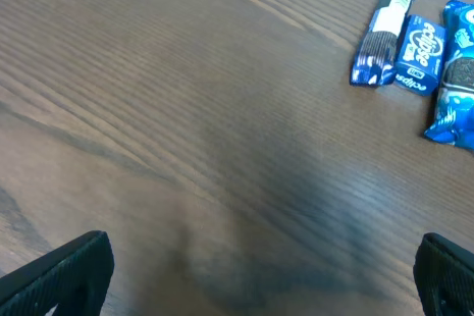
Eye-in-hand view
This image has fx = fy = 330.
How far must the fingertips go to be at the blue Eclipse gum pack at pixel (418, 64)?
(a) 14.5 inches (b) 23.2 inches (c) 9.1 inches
c
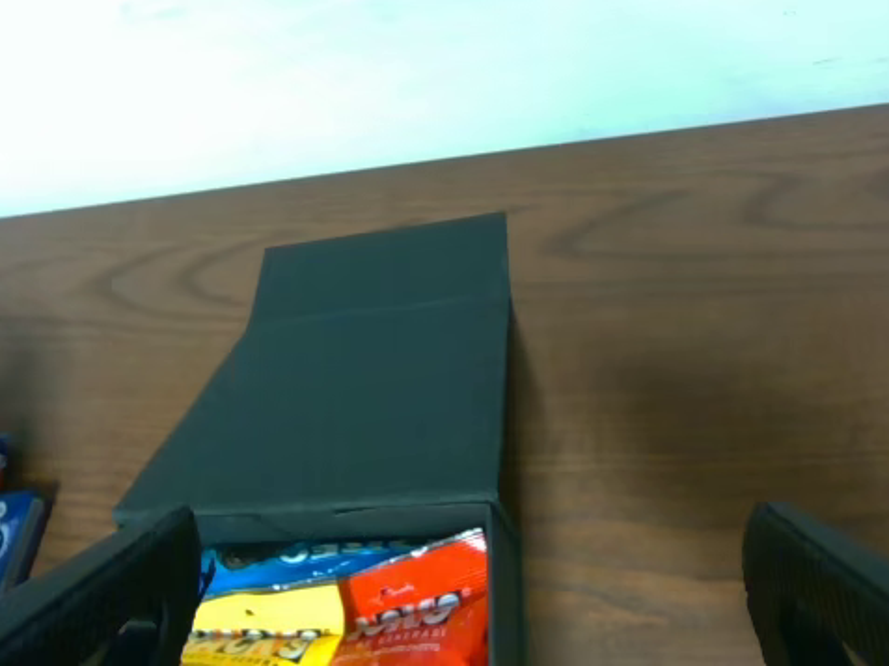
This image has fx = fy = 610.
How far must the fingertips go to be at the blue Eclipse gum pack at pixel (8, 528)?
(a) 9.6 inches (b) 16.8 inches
b
